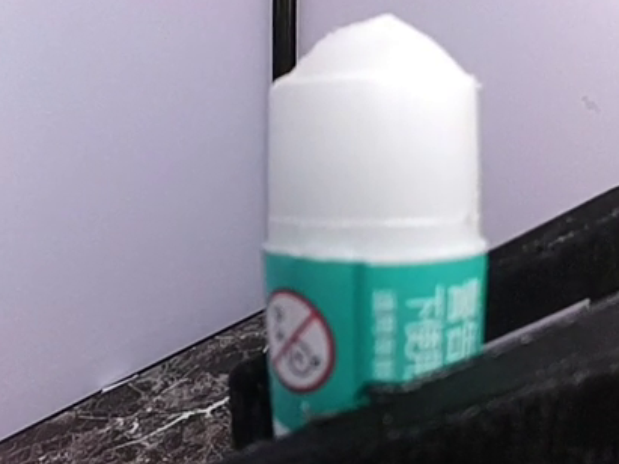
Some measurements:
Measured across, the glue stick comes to 2.0 centimeters.
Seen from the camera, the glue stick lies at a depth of 4.5 centimeters.
